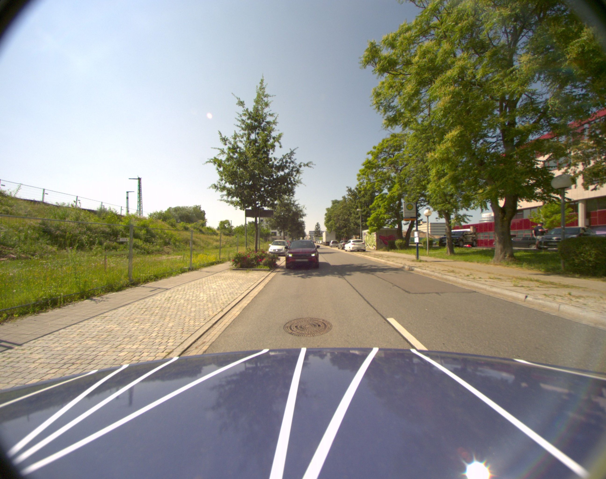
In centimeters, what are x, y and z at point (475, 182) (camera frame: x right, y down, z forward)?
(826, -285, 1026)

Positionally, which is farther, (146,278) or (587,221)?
(587,221)

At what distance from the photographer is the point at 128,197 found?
68.2m

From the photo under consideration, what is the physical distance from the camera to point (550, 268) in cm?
847

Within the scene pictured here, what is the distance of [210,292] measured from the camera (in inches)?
270

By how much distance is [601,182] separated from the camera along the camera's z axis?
538 centimetres

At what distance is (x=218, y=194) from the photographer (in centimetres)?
1128

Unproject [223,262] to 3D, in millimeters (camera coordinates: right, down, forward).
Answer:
(-5297, 1362, 13889)

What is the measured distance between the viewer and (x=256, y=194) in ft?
39.9

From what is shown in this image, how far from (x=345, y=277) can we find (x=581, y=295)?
21.3 ft

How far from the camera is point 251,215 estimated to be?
13.5 meters

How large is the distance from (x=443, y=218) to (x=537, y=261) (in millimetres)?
5772

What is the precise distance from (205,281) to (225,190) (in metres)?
4.98

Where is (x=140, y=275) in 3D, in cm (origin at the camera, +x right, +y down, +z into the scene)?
(-632, 129, 820)

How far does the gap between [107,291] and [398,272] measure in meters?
10.8

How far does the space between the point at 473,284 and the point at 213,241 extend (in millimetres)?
39056

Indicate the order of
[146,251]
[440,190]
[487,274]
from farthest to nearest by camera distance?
1. [146,251]
2. [440,190]
3. [487,274]

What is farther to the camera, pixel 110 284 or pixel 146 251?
pixel 146 251

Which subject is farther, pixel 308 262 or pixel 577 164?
pixel 308 262

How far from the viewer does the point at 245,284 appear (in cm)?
803

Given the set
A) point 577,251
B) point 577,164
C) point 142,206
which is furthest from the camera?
point 142,206

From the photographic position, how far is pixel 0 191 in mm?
18917

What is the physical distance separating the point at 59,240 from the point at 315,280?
1760 cm
